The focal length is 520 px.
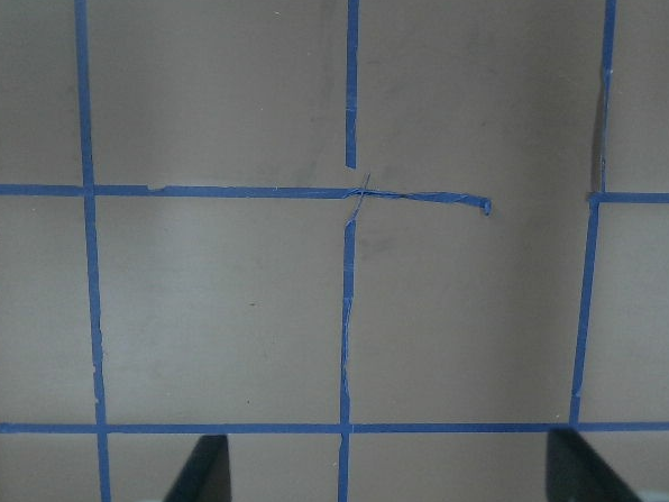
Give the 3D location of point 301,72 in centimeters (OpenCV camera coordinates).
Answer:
(-3.0, -16.3, 47.9)

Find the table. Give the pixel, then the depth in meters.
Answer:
(391,457), 0.533 meters

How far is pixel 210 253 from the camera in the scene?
1.643 ft

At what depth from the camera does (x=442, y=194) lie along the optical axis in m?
0.497

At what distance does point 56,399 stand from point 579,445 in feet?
1.715

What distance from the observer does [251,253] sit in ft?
1.645

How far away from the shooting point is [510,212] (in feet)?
1.641

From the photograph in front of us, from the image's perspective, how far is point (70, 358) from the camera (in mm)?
512

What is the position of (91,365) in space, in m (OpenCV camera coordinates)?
(-0.238, 0.112, 0.514)

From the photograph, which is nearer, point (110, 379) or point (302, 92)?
point (302, 92)

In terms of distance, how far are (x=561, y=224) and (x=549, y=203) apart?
2.4 centimetres

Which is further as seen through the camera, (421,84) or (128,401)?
(128,401)

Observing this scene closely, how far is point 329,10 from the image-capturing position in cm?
47.2

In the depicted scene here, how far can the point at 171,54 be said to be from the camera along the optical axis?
18.70 inches

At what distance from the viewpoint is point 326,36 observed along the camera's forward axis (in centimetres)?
47.5

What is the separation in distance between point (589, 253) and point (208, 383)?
398 mm

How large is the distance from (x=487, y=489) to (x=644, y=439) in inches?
6.79
